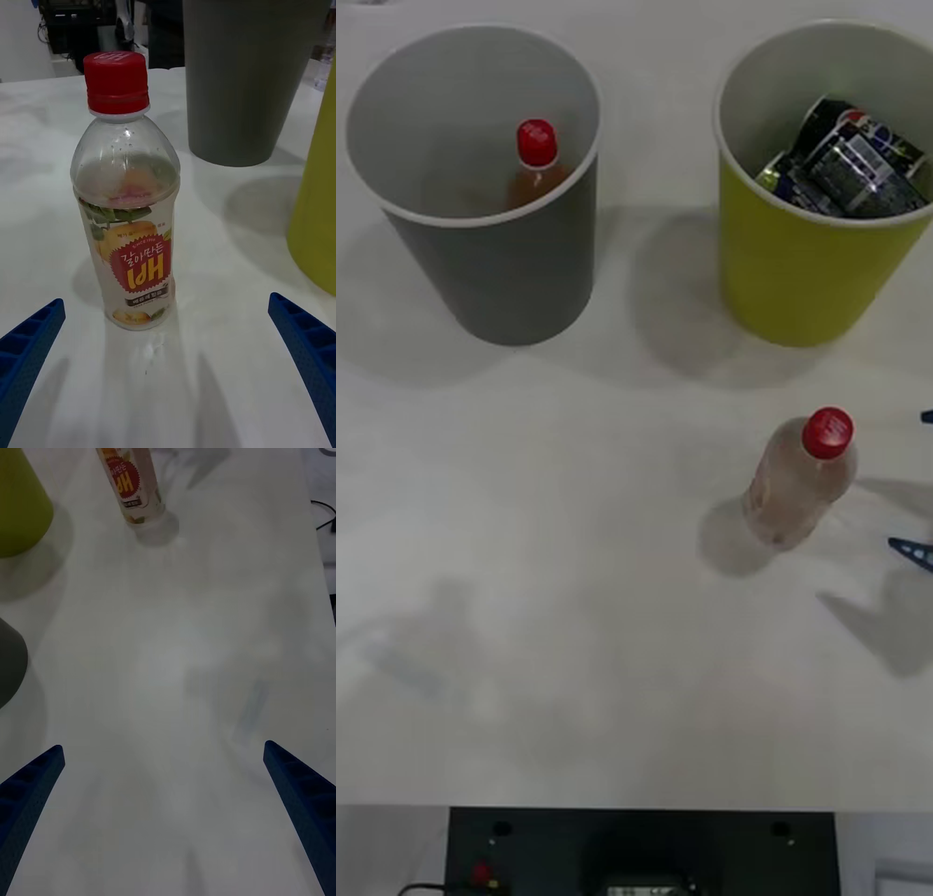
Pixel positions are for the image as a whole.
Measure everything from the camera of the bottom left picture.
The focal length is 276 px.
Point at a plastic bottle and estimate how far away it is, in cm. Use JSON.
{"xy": [137, 491], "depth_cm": 37.9}
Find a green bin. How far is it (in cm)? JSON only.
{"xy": [17, 504], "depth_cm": 43.3}
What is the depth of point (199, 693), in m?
0.347
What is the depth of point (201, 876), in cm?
28.2
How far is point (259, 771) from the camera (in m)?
0.306
